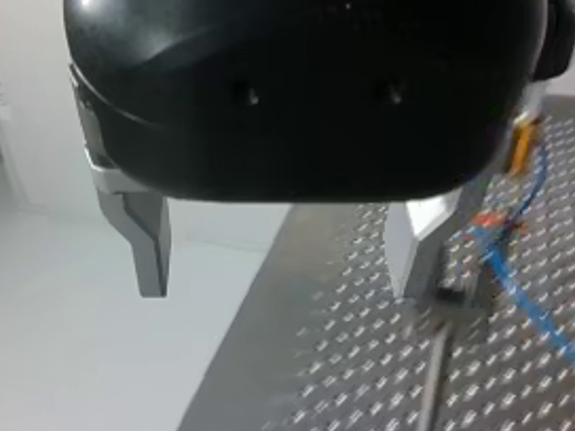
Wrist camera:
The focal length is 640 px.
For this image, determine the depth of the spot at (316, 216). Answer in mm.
541 millimetres

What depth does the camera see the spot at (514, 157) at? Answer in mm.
327 millimetres

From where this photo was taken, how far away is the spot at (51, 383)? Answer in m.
1.29 metres

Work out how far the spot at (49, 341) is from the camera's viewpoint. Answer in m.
1.39 metres

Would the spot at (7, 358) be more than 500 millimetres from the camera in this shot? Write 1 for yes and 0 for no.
1

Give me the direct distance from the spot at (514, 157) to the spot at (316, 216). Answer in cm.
23 centimetres

